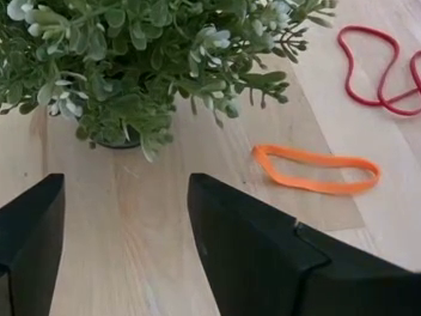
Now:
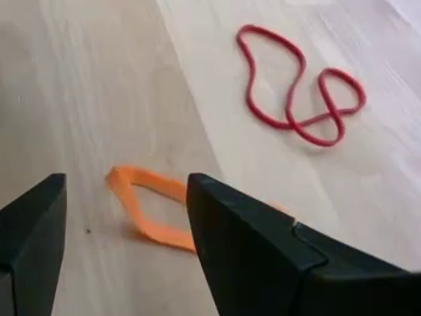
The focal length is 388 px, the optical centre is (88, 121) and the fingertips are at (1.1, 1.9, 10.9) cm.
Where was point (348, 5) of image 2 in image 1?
out of view
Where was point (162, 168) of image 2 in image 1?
[285, 143]
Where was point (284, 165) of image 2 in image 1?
[376, 132]
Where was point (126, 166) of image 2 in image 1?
[261, 145]
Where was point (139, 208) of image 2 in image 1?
[273, 167]
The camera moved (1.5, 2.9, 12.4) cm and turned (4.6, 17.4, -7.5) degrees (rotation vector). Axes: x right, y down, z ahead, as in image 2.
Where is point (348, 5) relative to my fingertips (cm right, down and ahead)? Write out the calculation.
Match in image 1: out of view, so can't triangulate
Depth by eye: about 27.0 cm
Right of the camera: about 18.3 cm
Down from the camera: about -8.2 cm
Offset = (right, down, depth) - fingertips = (18.3, -8.2, 27.0) - (1.1, 1.9, 10.9) = (17.2, -10.1, 16.1) cm
Would closing now pinch that exact spot? no
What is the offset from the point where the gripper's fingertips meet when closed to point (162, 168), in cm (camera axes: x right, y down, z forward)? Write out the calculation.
Match in image 1: (285, 143)
Lens distortion: small
With the camera's turn undone = (285, 143) rotated by (-4.6, -17.4, 7.5) degrees = (148, 187)
Shift in y = 187 - 168 = 19 px
Pixels from centre = 187 - 121 = 66 px
Depth = (focal length * move down - pixels from centre * move ahead) / shift = (388 * 2.9 - 66 * 12.4) / 19 = (1125.2 - 818.4) / 19 = 306.8 / 19 = 16.1 cm
Right of the camera = (x - centre x) * depth / focal length = (162 - 88) * 16.1 / 388 = 3.1 cm
Down from the camera = (y - centre y) * depth / focal length = (168 - 121) * 16.1 / 388 = 2.0 cm
Offset = (right, down, depth) - fingertips = (3.1, 2.0, 16.1) - (1.1, 1.9, 10.9) = (2.0, 0.1, 5.2) cm
Would closing now pinch that exact spot? no
